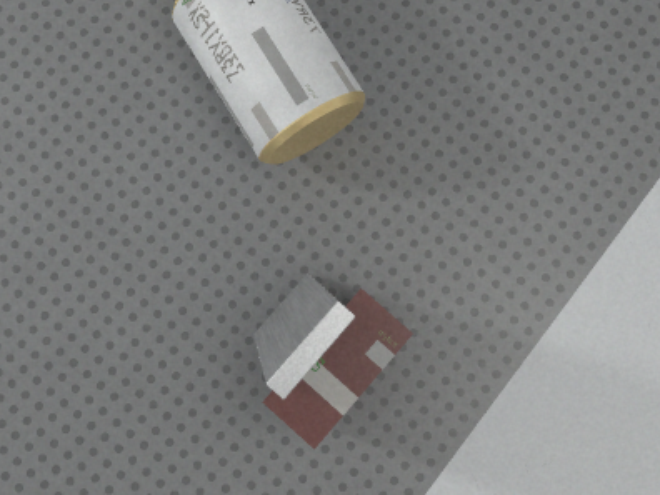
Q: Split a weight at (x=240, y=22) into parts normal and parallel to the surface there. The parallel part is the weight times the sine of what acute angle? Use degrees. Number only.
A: 7
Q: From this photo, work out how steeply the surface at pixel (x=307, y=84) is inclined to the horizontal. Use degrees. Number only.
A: 13
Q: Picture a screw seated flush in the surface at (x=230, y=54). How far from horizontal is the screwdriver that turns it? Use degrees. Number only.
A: 59
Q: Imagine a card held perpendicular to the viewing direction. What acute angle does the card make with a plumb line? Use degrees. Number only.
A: 84
